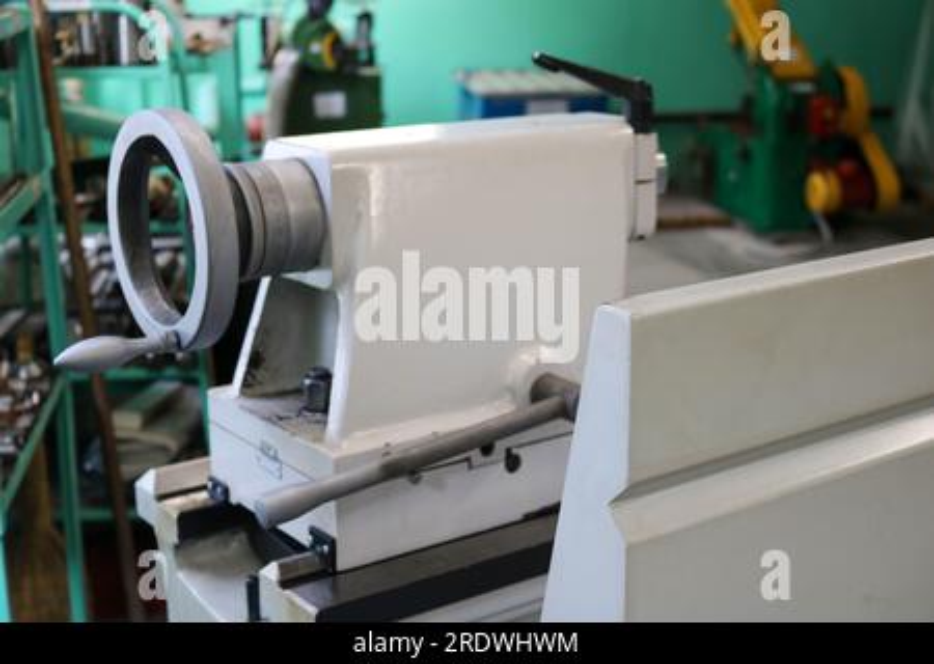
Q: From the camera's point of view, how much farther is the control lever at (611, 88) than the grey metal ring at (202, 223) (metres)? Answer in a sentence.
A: Along the optical axis, the control lever at (611, 88) is offset behind the grey metal ring at (202, 223) by 0.23m.
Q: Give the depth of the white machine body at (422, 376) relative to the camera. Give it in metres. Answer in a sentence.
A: Looking through the camera, the white machine body at (422, 376) is about 1.44m away.
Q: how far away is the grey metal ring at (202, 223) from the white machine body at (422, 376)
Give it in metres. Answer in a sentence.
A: Going straight from the white machine body at (422, 376) to the grey metal ring at (202, 223) covers 0.24m.
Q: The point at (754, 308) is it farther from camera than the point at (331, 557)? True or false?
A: False.
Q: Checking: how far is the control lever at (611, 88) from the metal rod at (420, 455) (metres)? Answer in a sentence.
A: As the crow flies, the control lever at (611, 88) to the metal rod at (420, 455) is 0.38m.
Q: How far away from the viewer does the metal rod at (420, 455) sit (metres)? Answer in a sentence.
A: The range from the camera to the metal rod at (420, 455) is 1.38m.
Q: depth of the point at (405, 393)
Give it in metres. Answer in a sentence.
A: The distance between the lens and the point at (405, 393) is 1.44m.
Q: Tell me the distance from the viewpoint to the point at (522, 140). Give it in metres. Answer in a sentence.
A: The distance from the camera to the point at (522, 140) is 1.45m.
